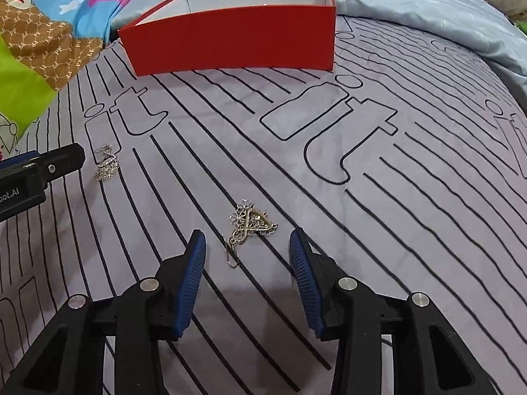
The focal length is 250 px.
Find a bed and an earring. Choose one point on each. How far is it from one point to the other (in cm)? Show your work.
Bed: pixel (429, 211), depth ≈ 12.3 cm
Earring: pixel (250, 223), depth ≈ 14.0 cm
Offset across the image ≈ 10.9 cm
Depth offset = 14.0 - 12.3 = 1.7 cm
Straight-line distance = sqrt(offset across the image^2 + depth offset^2) = sqrt(10.9^2 + 1.7^2) = 11.0 cm
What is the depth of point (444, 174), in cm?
13.4
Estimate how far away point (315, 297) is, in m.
0.075
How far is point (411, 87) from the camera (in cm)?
19.0
